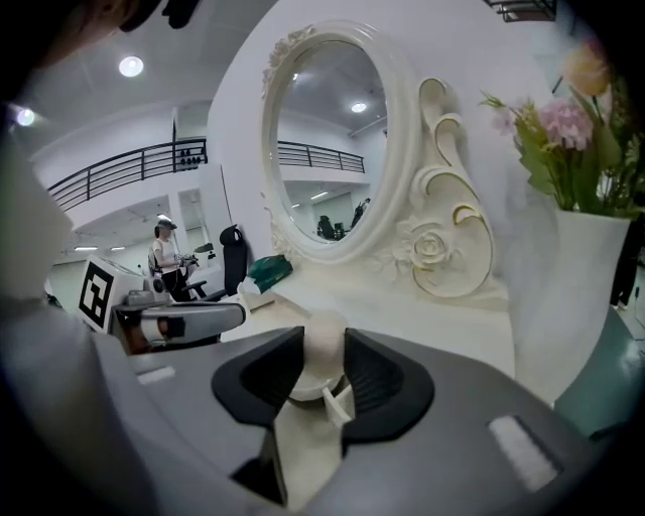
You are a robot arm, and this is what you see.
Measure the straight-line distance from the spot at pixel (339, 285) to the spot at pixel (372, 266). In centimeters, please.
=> My estimate is 10.8 cm.
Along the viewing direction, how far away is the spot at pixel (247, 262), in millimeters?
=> Depth: 1213 mm.
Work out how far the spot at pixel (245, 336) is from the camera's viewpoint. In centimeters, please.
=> Around 36.1 cm.
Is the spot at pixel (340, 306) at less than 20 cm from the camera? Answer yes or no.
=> No
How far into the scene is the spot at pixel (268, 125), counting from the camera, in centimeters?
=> Its depth is about 43.1 cm.
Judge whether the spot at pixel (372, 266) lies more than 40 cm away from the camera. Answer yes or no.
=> No
